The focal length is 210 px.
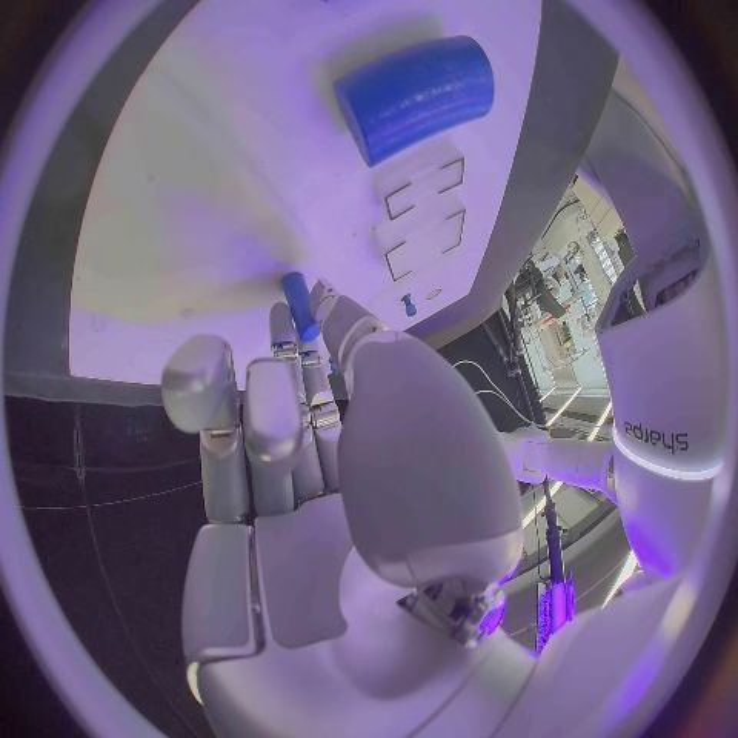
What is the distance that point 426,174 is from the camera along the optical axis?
10.2 cm

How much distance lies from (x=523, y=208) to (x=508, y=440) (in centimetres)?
42.9

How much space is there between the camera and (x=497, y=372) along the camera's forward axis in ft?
2.31

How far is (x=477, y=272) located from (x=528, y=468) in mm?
414

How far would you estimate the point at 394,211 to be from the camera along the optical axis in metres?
0.12

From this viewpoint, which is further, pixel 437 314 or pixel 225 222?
pixel 437 314

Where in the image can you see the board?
(185, 202)

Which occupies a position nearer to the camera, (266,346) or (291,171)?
(291,171)

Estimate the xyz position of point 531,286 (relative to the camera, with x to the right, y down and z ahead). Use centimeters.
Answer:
(213.8, -82.6, 202.0)

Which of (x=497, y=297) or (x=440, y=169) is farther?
(x=497, y=297)

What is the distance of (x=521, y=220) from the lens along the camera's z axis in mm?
191

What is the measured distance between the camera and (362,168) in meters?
0.09

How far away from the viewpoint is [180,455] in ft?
1.80

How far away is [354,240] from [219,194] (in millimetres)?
94

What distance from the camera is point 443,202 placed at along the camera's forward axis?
0.12 metres

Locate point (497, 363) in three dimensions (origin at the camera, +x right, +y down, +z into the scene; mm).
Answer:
(527, -15, 705)

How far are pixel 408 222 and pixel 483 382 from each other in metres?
0.75

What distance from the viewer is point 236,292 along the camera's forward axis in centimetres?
12.6
